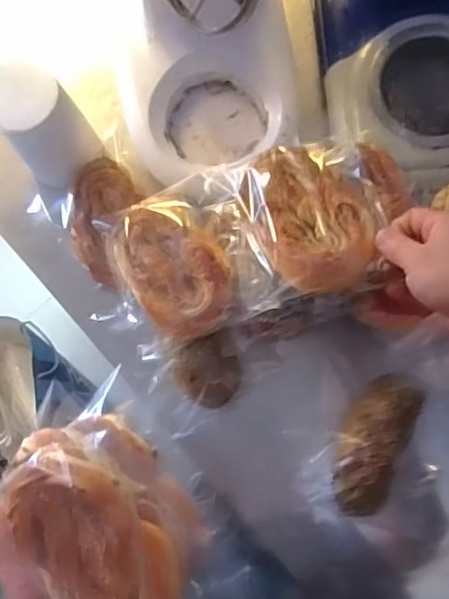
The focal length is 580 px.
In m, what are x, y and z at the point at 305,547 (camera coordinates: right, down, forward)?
(0.087, 0.273, 0.611)

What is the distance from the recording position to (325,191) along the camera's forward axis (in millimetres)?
557

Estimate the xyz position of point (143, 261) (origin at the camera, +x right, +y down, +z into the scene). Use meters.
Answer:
(-0.085, -0.035, 0.604)

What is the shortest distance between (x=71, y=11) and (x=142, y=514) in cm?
67.1

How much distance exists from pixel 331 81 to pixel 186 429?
16.55 inches

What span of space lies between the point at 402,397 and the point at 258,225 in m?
0.234

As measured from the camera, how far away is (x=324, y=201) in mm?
555

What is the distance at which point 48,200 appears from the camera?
67.5 centimetres

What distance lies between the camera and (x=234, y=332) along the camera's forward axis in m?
0.622

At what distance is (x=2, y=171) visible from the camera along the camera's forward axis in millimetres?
725

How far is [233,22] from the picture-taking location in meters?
0.543

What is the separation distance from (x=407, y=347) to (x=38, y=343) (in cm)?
78.9

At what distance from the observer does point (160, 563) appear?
1.348 ft

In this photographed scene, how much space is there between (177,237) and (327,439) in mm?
261

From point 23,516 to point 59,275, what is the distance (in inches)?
12.97

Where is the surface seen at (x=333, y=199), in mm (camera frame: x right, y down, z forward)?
(97, -86, 554)

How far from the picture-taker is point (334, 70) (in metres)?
0.696

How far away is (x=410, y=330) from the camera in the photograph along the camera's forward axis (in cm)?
60.0
